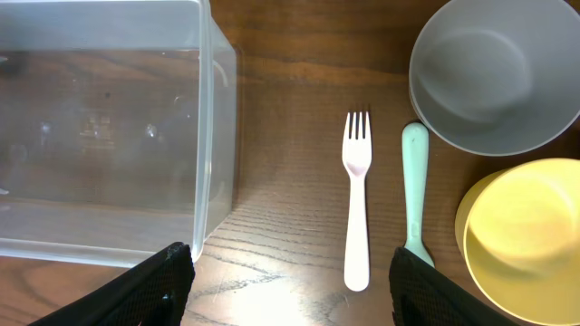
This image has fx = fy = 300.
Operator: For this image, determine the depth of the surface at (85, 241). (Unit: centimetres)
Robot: About 30.6cm
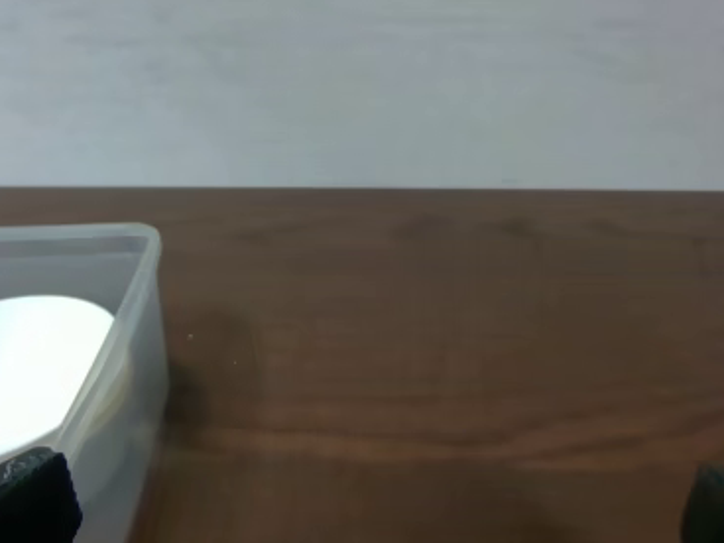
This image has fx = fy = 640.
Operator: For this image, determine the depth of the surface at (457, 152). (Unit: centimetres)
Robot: About 59.5cm
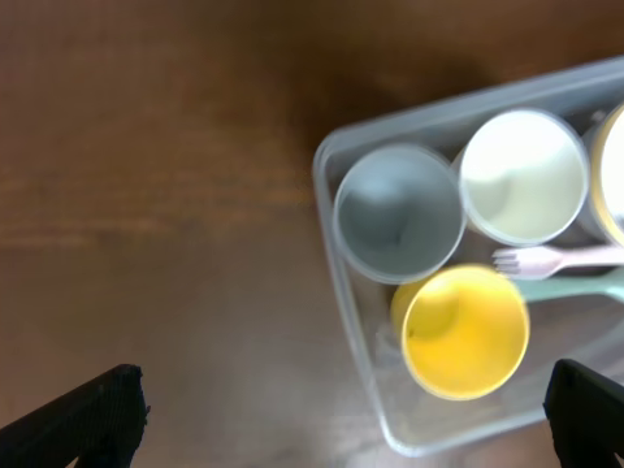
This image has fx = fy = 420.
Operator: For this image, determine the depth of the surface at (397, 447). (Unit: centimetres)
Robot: About 23.0cm
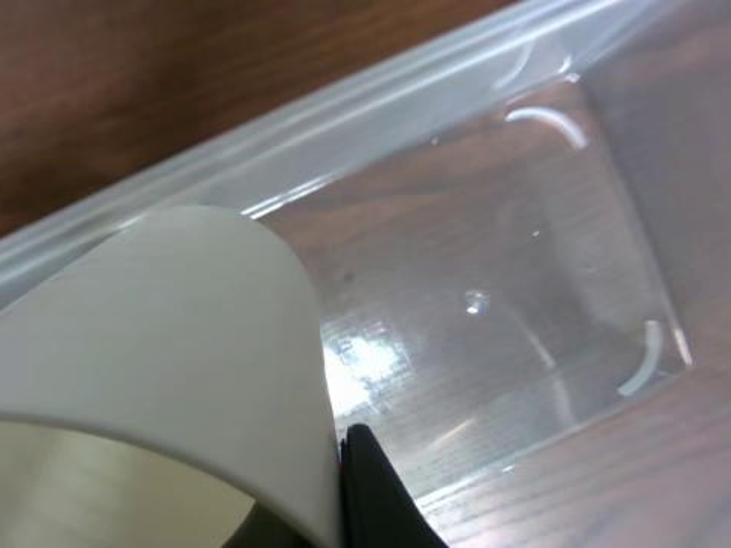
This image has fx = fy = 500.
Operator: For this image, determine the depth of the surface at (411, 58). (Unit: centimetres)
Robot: About 22.2cm
